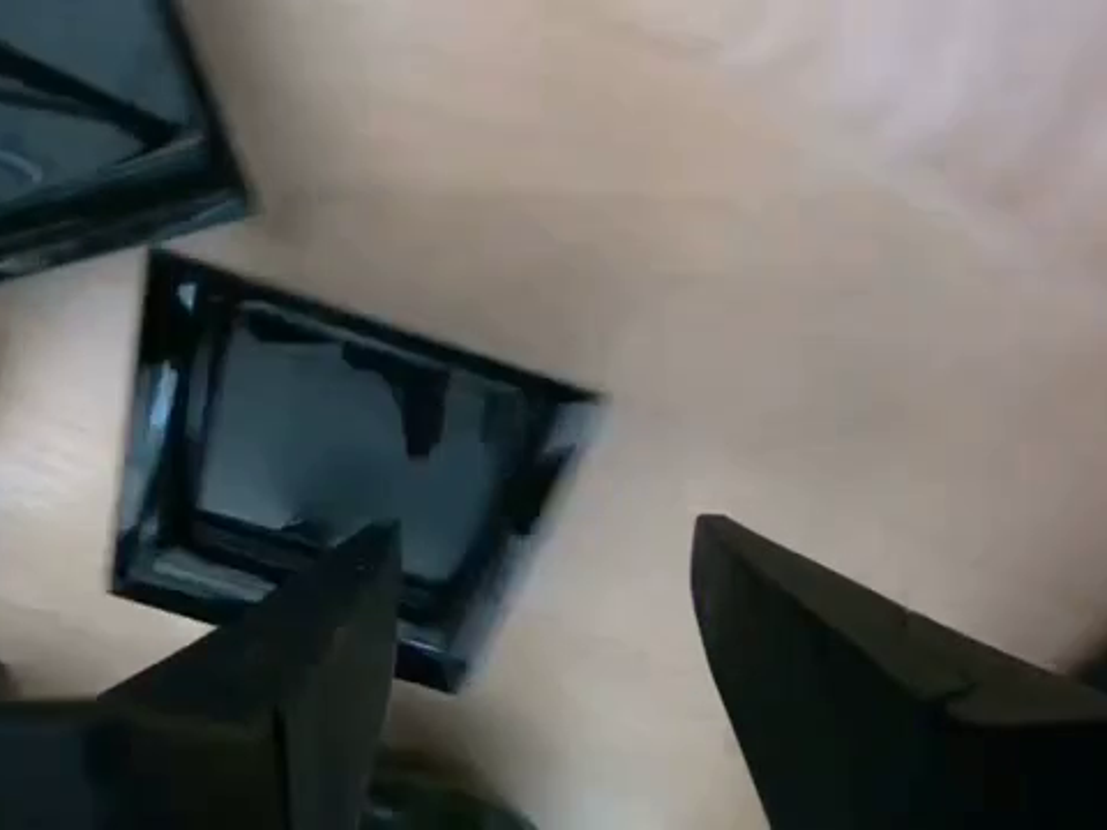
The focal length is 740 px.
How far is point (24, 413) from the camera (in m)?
0.127
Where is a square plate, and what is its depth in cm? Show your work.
Position in the image: (342, 471)
Edges: (130, 419), (526, 550)
Size in the image = sqrt((526 - 130)^2 + (550 - 419)^2) = 417 px
Actual size ≈ 7.0 cm
Distance from the camera = focal length * actual size / size in the image = 740 * 7.0 / 417 = 12.4 cm
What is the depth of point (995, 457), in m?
0.115
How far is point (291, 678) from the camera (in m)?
0.061
